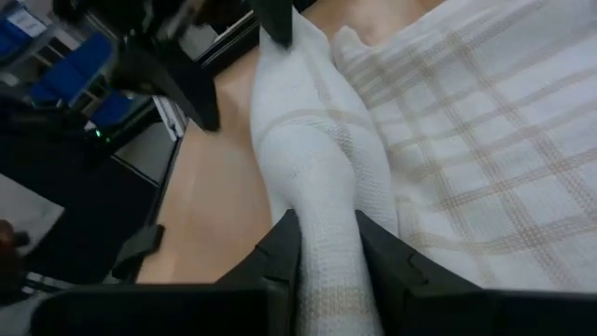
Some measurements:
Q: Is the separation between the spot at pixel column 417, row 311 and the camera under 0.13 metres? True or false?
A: True.
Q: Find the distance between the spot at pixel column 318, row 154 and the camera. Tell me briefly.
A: Depth: 0.109 metres.
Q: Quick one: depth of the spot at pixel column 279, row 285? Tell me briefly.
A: 0.057 metres, roughly.
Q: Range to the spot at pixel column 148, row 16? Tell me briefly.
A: Somewhere near 0.193 metres.
